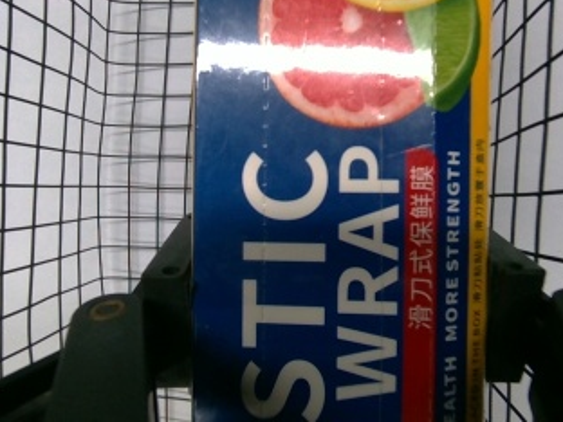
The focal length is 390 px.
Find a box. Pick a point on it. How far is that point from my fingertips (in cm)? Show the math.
Where the fingertips would meet: at (322, 228), depth ≈ 11.2 cm
Box: at (341, 146), depth ≈ 6.0 cm
Forward = object depth − fingertip depth = 6.0 − 11.2 = -5.2 cm
Right of the fingertips ≈ -0.1 cm
Down from the fingertips ≈ -1.5 cm
Total distance = √(forward² + right² + down²) = √((-5.2)² + (-0.1)² + (-1.5)²) = 5.4 cm
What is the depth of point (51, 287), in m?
0.181
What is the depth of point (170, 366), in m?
0.065
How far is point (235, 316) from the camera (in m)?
0.061
